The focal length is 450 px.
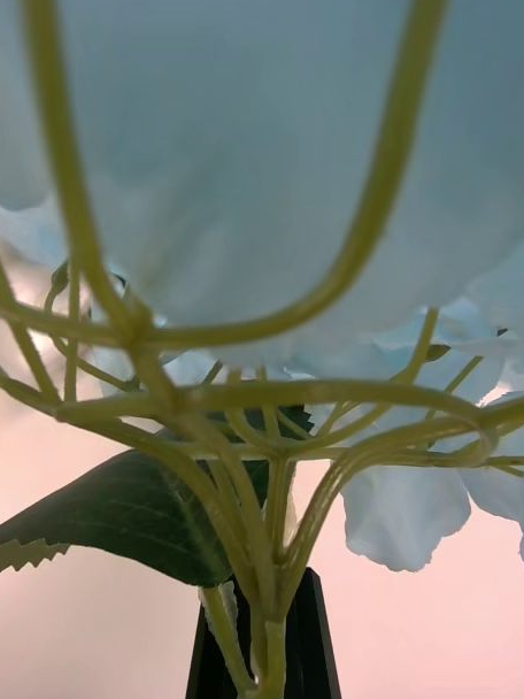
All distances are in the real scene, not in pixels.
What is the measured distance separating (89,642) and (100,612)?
0.023 meters

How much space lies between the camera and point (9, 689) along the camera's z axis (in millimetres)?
363

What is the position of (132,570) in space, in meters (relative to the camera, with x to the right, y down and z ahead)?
(-0.114, 0.195, 0.391)

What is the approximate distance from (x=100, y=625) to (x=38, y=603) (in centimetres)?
7.0

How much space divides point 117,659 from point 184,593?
7.1 centimetres

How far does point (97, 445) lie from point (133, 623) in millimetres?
179

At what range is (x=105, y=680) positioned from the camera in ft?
1.145

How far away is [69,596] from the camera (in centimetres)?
39.3

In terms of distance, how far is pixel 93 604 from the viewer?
0.384 m

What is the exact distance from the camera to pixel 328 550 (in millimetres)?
383

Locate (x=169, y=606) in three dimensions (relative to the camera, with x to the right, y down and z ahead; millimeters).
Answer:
(-77, 213, 368)

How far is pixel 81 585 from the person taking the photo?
15.57 inches

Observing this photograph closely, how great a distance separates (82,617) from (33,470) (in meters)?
0.167

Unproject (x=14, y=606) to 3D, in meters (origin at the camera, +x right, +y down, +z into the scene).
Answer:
(-0.226, 0.235, 0.400)

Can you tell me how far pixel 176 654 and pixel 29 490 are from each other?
0.233m

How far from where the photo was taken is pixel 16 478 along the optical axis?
477 millimetres

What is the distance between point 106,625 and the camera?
372 millimetres

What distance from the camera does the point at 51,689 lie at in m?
0.355
